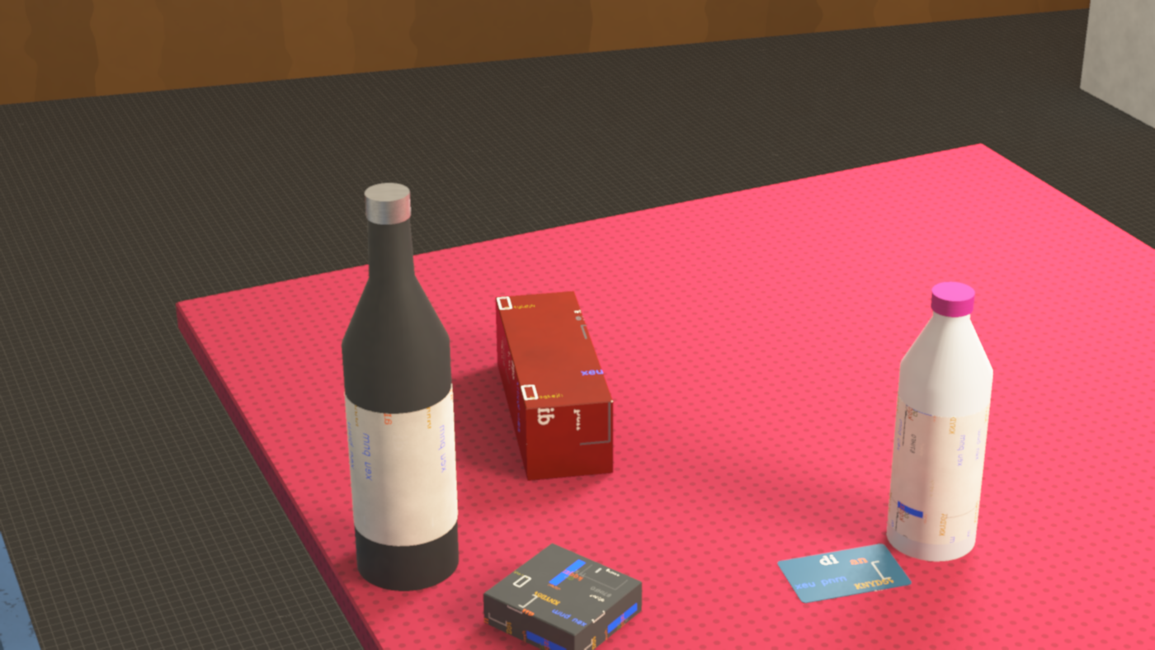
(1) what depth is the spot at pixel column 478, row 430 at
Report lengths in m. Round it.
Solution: 1.6 metres
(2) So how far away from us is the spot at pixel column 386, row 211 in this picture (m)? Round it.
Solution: 1.3 metres
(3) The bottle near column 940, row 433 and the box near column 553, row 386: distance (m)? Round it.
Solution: 0.3 metres
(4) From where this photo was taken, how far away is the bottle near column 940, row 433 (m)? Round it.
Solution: 1.4 metres
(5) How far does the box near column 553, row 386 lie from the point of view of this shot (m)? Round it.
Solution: 1.6 metres
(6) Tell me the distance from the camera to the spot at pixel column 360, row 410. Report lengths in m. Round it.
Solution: 1.4 metres
